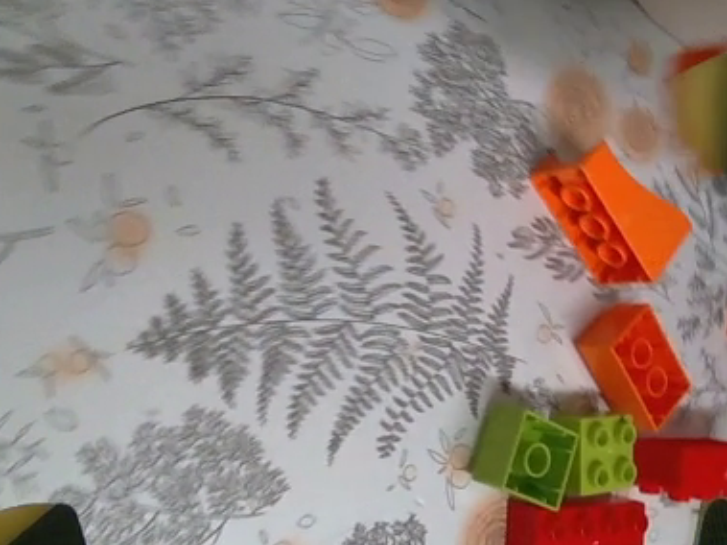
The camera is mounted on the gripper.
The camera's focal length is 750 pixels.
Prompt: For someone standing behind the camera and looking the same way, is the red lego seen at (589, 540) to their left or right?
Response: Right.

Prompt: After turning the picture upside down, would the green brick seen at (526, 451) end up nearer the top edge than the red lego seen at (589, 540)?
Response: No.

